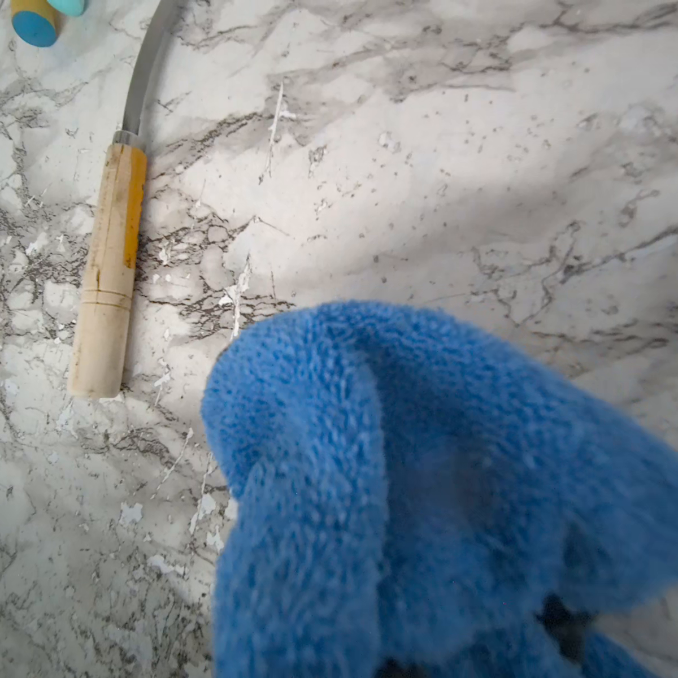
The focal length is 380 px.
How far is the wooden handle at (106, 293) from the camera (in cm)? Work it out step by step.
True span ≈ 12.6 cm
Opposite edges: (92, 398), (127, 145)
Span in the image = √((127 - 92)² + (398 - 145)²) = 255 px
Depth = focal length × true span / span in the image = 380 × 12.6 / 255 = 18.8 cm
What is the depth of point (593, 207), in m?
0.13
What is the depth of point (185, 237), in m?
0.20
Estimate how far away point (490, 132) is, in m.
0.15
